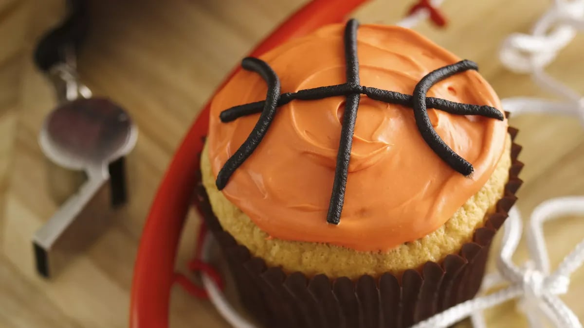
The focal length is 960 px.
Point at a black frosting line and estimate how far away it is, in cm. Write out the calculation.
Position in the image: (351, 115)
Edges: (222, 119), (498, 110)
Size in pixels = sqrt((498 - 222)**2 + (119 - 110)**2) = 276 px
Real size ~ 6.0 cm
Distance = focal length * real size / size in pixels = 960 * 6.0 / 276 = 20.9 cm
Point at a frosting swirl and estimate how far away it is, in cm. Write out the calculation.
Position in the image: (378, 144)
Edges: (210, 156), (504, 130)
Size in pixels = sqrt((504 - 210)**2 + (156 - 130)**2) = 295 px
Real size ~ 6.4 cm
Distance = focal length * real size / size in pixels = 960 * 6.4 / 295 = 20.8 cm
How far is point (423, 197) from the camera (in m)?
0.202
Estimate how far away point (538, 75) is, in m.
0.276
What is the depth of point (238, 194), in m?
0.209
